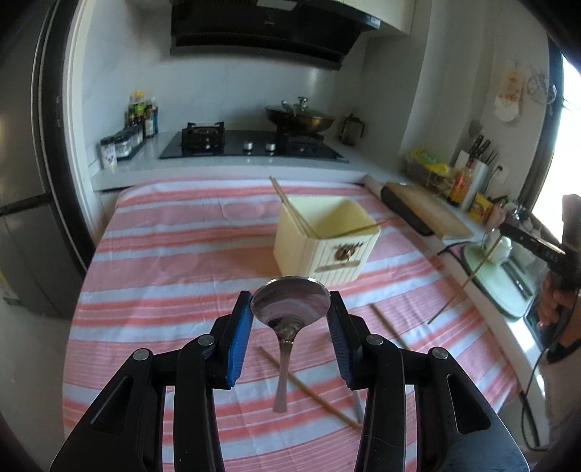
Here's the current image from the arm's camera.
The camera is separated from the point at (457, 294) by forty-four centimetres.
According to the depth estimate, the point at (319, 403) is twenty-five centimetres from the camera.
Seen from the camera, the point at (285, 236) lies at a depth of forty centimetres.
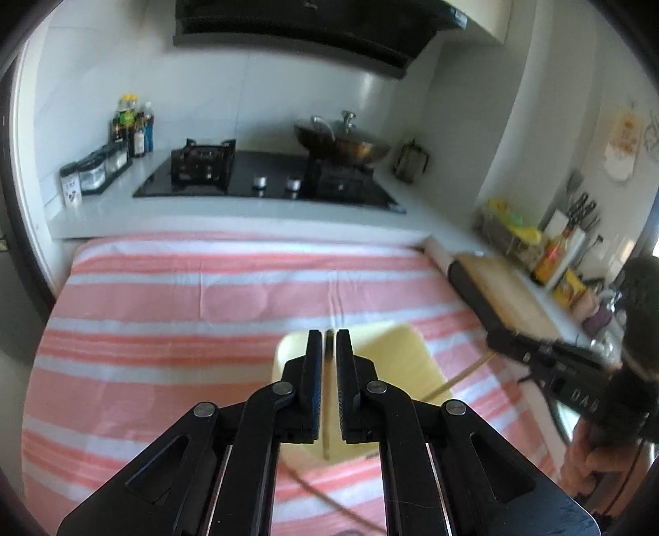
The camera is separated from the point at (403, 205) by seventy-eight centimetres.
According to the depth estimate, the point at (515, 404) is thirty-four centimetres from the camera.
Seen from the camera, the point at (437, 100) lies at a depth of eighty-four centimetres.
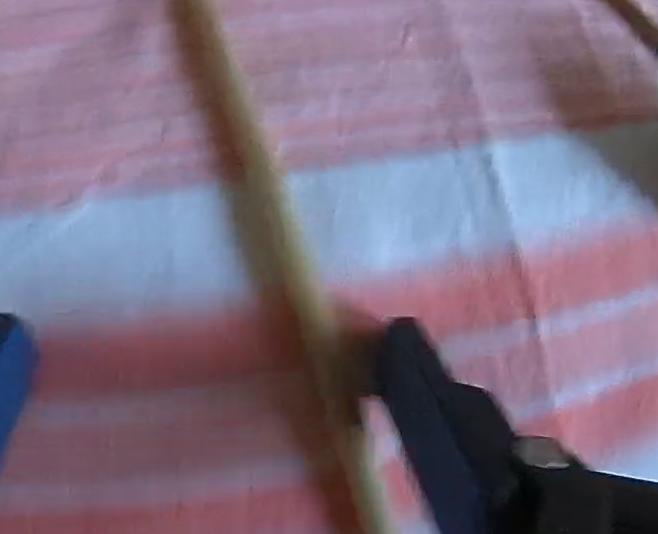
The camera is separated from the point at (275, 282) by thirteen centimetres.
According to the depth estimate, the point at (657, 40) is sixteen centimetres from the camera.
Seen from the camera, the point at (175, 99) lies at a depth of thirteen centimetres.
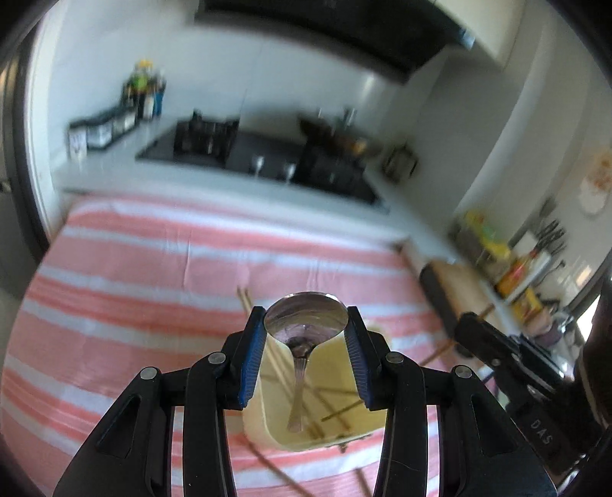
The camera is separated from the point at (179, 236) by forty-one centimetres.
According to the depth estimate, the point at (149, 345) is twenty-five centimetres from the camera.
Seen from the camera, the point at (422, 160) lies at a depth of eighty-nine centimetres.
